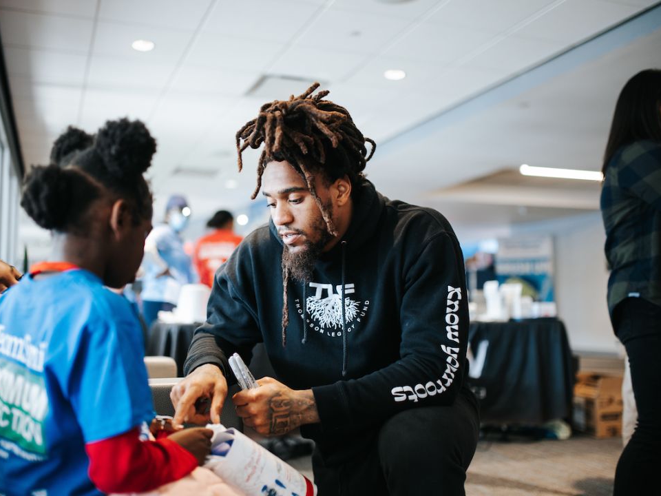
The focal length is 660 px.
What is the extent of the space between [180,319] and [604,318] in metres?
12.3

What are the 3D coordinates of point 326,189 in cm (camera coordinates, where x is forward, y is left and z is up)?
(151, 1, 13)

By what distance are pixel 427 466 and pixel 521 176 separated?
29.5 feet

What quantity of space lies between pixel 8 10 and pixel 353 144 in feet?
11.0

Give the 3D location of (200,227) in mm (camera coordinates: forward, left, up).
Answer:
(16253, 3266, 508)

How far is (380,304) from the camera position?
148cm

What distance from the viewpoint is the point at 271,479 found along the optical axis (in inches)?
43.0

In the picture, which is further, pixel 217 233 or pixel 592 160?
pixel 592 160

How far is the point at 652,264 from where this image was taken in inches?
76.2

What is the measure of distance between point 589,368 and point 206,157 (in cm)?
625

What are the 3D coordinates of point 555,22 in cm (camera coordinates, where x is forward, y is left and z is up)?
(421, -142, 142)

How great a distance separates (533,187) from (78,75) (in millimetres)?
7771

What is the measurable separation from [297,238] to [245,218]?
39.6 ft

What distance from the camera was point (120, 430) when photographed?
80 centimetres

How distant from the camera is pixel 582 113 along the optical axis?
19.1 ft

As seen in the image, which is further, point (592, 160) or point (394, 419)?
point (592, 160)

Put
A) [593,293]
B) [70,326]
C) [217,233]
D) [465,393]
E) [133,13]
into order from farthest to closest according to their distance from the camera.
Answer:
[593,293], [217,233], [133,13], [465,393], [70,326]

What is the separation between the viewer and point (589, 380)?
180 inches

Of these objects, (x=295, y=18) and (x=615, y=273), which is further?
(x=295, y=18)

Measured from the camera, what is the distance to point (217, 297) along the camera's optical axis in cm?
164

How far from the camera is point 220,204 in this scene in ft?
41.8

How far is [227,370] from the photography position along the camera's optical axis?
143 cm

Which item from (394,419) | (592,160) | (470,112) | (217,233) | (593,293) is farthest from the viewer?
(593,293)
